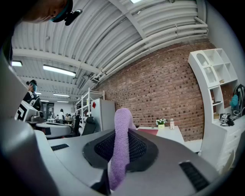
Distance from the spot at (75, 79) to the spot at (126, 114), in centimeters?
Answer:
350.8cm
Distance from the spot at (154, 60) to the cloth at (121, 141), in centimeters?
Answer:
167.8cm
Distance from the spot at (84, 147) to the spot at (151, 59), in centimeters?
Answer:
176.0cm
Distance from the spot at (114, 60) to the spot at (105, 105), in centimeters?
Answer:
125.2cm
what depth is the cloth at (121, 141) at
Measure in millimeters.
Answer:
82mm
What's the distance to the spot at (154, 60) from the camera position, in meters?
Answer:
1.149m
